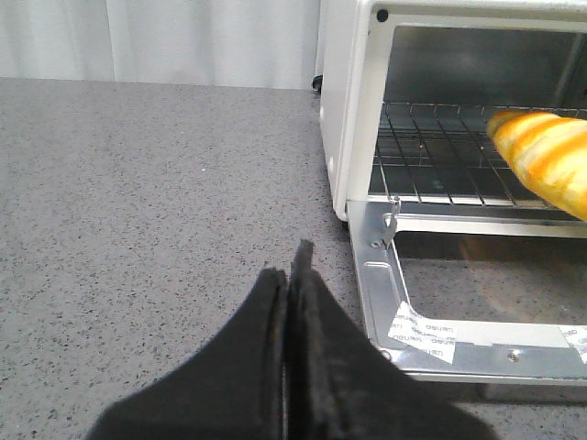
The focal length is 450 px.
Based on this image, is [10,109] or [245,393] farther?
[10,109]

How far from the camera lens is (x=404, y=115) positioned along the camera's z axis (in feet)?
1.794

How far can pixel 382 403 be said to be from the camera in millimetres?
62

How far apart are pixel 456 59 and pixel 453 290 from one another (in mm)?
316

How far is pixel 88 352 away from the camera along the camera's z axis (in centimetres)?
29.2

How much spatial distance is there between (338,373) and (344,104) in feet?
0.943

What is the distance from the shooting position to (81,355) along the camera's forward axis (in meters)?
0.290

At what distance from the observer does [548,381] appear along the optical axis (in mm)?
251

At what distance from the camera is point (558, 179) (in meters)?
0.309

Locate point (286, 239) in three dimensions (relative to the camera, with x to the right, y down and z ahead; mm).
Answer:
(-7, 36, 399)

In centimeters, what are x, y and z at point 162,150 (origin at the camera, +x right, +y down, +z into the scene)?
(-15.4, -5.7, 52.9)

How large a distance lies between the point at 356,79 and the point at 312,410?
27.7 centimetres

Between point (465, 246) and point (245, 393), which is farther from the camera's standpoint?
point (465, 246)

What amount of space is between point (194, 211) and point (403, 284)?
0.703 feet

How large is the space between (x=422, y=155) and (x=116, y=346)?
1.133 feet

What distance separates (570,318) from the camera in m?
0.333

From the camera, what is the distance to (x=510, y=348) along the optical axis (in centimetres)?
26.5

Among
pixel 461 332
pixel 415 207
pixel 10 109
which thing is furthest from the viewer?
pixel 10 109

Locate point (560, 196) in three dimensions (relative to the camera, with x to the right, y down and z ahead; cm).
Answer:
(18.2, -0.2, 31.0)

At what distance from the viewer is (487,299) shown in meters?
0.346

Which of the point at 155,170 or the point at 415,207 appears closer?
the point at 415,207

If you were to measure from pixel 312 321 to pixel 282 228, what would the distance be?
32.3 centimetres

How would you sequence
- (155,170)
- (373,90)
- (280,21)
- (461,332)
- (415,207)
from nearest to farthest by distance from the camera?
(461,332)
(373,90)
(415,207)
(155,170)
(280,21)
